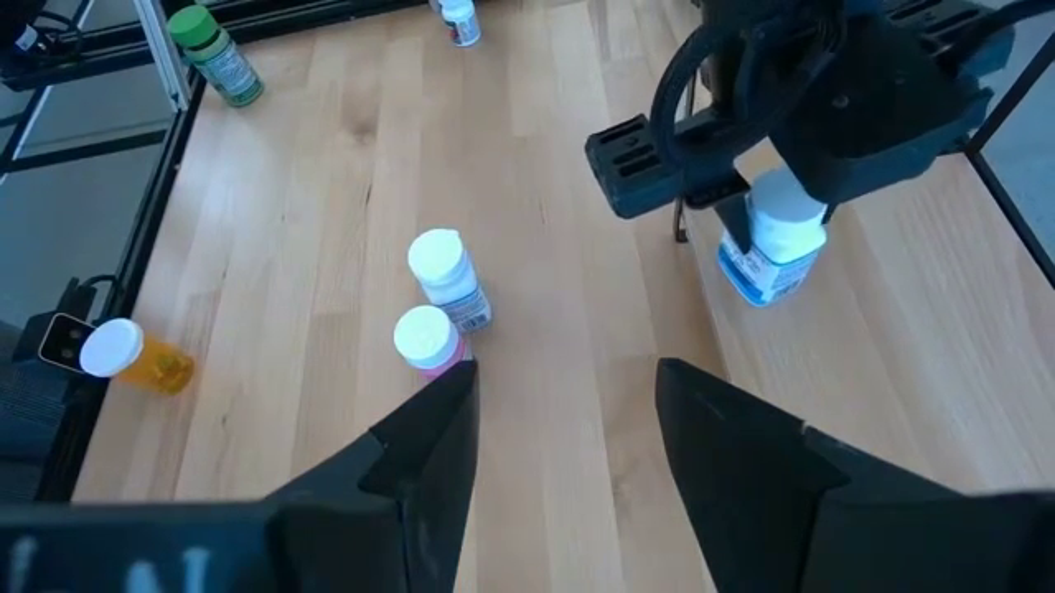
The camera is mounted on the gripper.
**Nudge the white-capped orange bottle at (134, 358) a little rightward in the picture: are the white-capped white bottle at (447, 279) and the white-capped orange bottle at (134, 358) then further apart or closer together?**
closer together

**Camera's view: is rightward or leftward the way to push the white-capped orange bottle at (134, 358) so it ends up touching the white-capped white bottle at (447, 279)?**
rightward

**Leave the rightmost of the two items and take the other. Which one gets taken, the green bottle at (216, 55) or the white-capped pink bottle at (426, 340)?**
the green bottle

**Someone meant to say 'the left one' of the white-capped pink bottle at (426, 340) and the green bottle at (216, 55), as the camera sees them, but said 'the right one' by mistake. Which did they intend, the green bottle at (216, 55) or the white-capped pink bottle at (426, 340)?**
the green bottle

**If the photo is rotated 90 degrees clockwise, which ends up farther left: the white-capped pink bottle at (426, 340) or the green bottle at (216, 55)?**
the white-capped pink bottle

